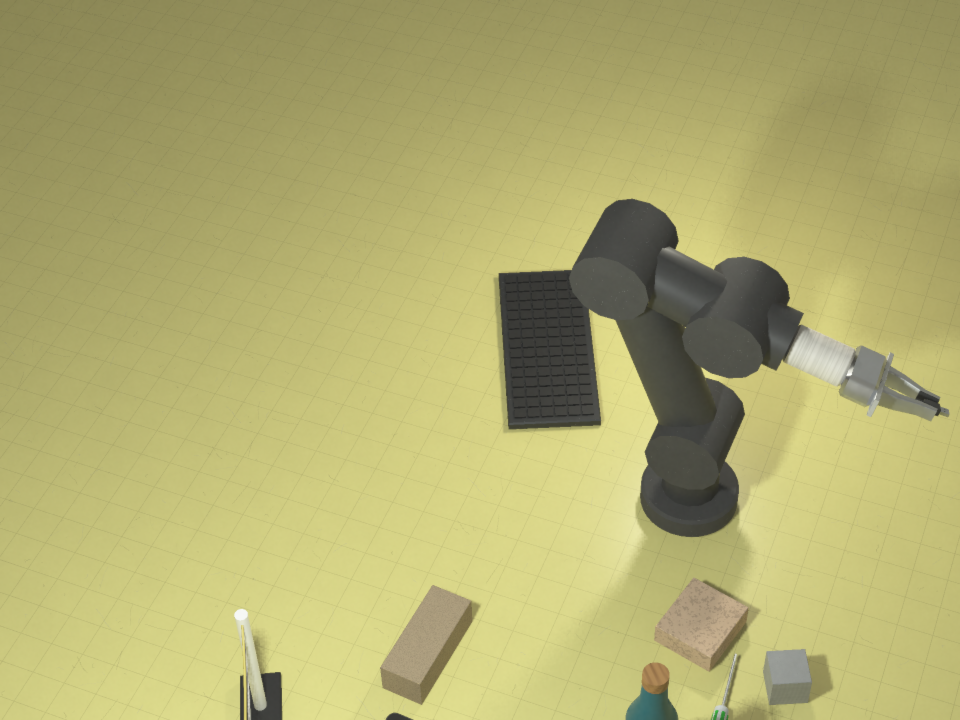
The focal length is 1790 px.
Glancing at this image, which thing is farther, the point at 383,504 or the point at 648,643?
the point at 383,504

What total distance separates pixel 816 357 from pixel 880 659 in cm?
41.6

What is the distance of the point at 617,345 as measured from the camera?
262.0 centimetres

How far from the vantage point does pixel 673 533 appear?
2380mm

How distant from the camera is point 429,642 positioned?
222.4cm

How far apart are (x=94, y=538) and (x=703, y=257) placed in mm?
1002

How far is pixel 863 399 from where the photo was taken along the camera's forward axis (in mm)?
2088

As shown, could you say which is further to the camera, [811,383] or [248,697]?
[811,383]

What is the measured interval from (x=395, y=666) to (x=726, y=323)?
0.58 m

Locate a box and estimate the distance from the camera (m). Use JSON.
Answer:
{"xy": [426, 644], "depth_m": 2.222}

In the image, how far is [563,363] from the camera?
2.58 metres

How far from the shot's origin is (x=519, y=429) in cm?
251.6

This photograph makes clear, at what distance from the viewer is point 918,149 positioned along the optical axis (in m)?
2.89

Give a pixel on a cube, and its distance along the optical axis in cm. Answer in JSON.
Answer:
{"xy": [787, 677], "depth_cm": 217.8}

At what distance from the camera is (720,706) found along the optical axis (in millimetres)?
2187

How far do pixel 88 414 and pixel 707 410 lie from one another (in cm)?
89.3

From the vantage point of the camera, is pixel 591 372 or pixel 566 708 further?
pixel 591 372

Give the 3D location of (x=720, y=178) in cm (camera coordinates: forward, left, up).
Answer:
(285.9, -38.3, 28.9)

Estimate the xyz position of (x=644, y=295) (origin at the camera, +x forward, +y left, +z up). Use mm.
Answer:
(2099, -192, 75)
